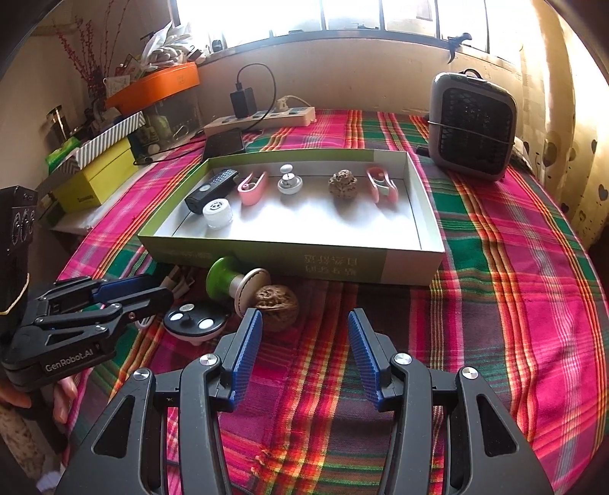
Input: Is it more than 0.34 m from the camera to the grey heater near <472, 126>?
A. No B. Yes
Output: A
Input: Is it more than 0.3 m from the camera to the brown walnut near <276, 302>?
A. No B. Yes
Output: A
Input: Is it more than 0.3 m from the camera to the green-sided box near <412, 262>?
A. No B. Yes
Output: A
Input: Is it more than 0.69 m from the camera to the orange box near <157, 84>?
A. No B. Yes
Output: A
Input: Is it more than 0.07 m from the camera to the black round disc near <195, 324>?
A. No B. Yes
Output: B
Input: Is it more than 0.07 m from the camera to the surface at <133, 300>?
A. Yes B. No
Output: A
